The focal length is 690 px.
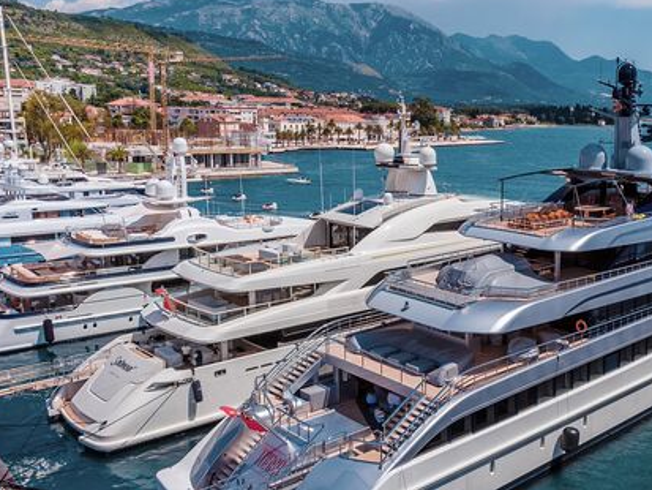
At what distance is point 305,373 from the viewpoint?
20796 millimetres

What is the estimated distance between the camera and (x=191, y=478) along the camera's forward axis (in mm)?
19514

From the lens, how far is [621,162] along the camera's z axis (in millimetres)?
23936

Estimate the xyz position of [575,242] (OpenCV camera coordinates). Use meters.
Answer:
(7.16, -0.03, 18.90)

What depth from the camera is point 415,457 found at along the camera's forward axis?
16187mm

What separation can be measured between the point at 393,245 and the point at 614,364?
34.7 ft

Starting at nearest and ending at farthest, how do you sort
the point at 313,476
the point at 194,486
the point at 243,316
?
1. the point at 313,476
2. the point at 194,486
3. the point at 243,316

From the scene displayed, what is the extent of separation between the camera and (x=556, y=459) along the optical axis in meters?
18.9

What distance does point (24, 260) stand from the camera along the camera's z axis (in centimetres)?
4882

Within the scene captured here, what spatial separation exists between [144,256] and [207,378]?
1580 cm

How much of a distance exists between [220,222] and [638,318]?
26.7m

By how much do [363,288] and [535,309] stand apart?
10189 millimetres

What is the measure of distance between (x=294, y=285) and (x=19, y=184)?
127 ft

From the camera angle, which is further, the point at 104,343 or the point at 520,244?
the point at 104,343

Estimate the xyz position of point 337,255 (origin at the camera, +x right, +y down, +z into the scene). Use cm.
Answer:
(65, 41, 2788)

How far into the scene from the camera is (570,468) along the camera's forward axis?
19002 millimetres

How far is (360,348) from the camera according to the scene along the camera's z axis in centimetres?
2065

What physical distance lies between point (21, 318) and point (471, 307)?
75.7 ft

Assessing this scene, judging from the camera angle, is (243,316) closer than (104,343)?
Yes

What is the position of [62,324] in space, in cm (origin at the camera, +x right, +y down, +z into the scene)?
(-1113, 351, 3469)

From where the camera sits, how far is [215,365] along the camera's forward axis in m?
25.1

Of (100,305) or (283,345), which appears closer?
(283,345)

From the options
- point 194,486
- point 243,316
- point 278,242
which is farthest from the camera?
point 278,242
